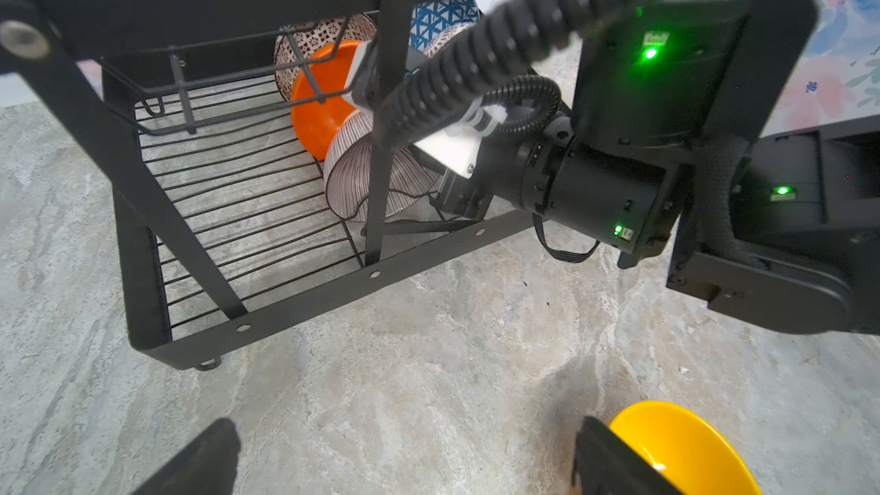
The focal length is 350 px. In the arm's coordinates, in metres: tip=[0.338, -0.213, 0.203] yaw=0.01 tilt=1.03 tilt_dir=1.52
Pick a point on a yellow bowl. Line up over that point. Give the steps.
Yellow bowl: at (698, 467)
Spot straight below the gripper: (376, 460)
Offset right in the image ≈ 0.225 m
Offset up in the image ≈ -0.006 m
Image right, in the arm's axes = (cos(yaw), sin(yaw)) = (cos(0.01), sin(0.01)) = (1.000, 0.010)
Image up, in the arm's axes = (-sin(yaw), cos(yaw)) = (-0.010, 1.000)
Move = offset right × image right + offset up × image up = 0.225 × (1.000, 0.010) + (-0.006) × (-0.010, 1.000) = (0.225, -0.004) m
Goal = tip + move = (0.338, -0.213) + (0.225, -0.004) = (0.563, -0.217) m
Length of the move = √(0.225² + (-0.004)²) = 0.225 m
Lined up before the move (within 0.02 m)? 0.225 ≥ 0.02, so no
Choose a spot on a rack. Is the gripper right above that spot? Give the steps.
Rack: at (328, 294)
Spot straight below the gripper: (376, 460)
Offset right in the image ≈ -0.042 m
Offset up in the image ≈ 0.097 m
Image right, in the arm's axes = (cos(yaw), sin(yaw)) = (cos(0.01), sin(0.01)) = (1.000, 0.010)
Image up, in the arm's axes = (-sin(yaw), cos(yaw)) = (-0.010, 1.000)
Move = offset right × image right + offset up × image up = -0.042 × (1.000, 0.010) + 0.097 × (-0.010, 1.000) = (-0.043, 0.097) m
Goal = tip + move = (0.338, -0.213) + (-0.043, 0.097) = (0.295, -0.116) m
Length of the move = √((-0.043)² + 0.097²) = 0.106 m
Lined up (within 0.02 m)? 0.106 ≥ 0.02, so no
